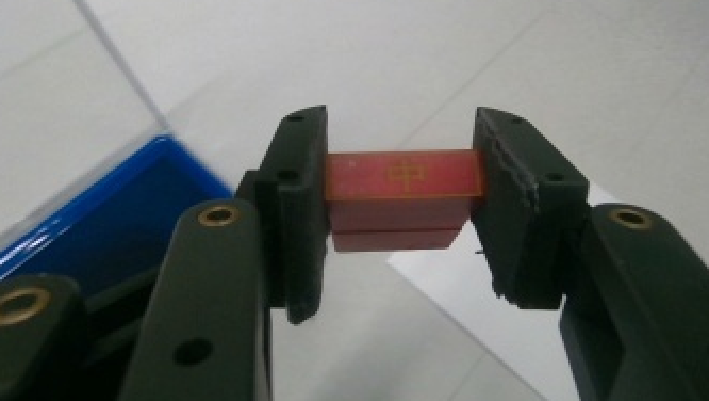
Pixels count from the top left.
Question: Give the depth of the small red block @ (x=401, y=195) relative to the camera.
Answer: About 4.0 in.

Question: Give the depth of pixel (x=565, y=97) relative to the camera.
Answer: About 10.2 in.

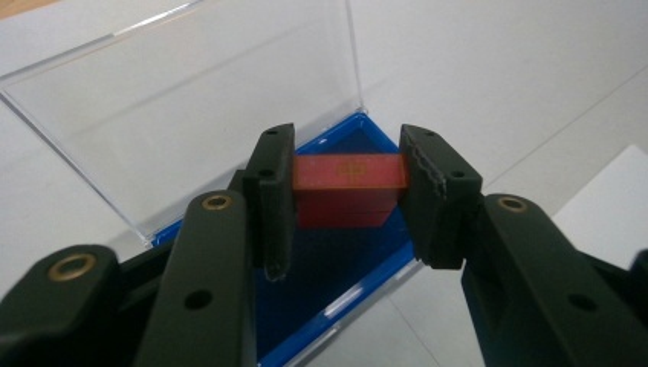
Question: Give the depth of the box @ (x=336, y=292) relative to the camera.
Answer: About 5.9 in.

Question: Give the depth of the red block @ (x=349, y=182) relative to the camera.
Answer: About 4.0 in.

